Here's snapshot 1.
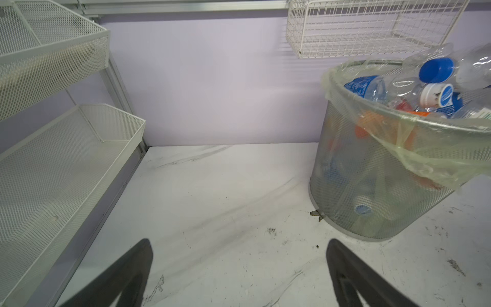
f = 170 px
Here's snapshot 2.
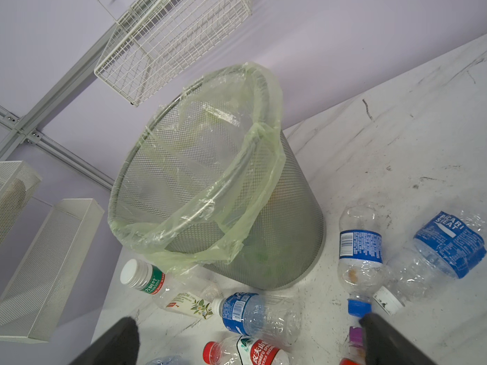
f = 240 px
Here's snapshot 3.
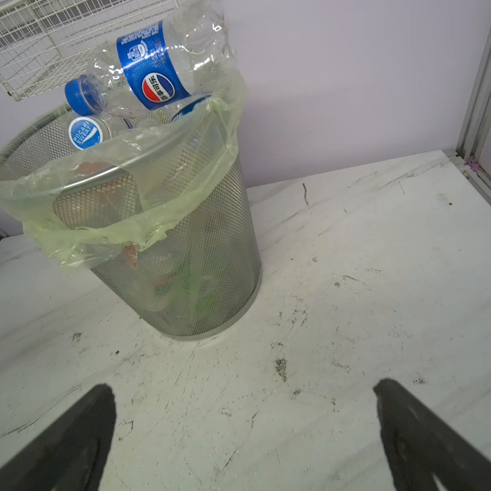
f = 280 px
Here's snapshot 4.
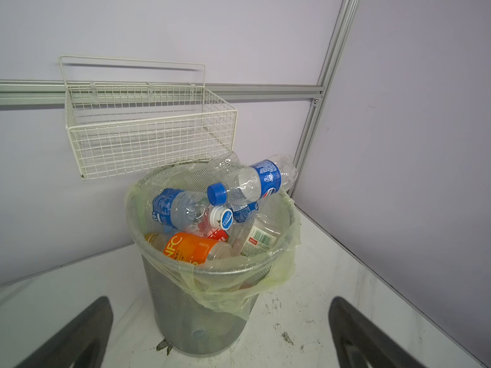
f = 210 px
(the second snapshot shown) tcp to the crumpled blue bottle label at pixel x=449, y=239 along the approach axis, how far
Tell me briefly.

Around 16.6 centimeters to go.

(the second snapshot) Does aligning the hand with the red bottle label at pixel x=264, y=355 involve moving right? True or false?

true

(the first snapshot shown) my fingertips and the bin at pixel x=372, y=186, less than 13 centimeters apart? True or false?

false

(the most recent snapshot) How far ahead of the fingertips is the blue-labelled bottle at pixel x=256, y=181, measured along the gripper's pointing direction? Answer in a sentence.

I'd say 22.9 centimeters.

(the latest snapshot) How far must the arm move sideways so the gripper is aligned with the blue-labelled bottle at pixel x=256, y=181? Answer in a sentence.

That's 5.5 centimeters to the right.

